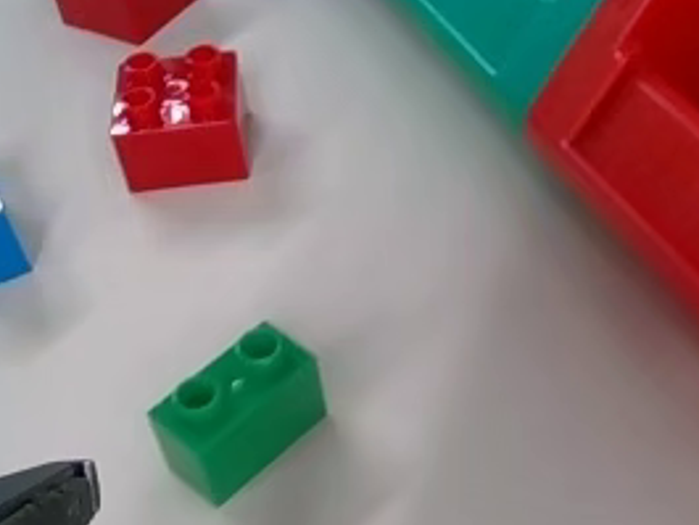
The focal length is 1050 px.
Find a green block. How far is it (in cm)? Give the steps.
Pixel: (241, 412)
Edges: (171, 470), (310, 352)
Span in the image = sqrt((310 - 171)**2 + (470 - 352)**2) = 182 px
Physical span ~ 3.7 cm
Distance = focal length * physical span / span in the image = 1050 * 3.7 / 182 = 21.3 cm
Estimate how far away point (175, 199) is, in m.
0.274
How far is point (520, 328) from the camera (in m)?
0.235
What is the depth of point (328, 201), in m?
0.268
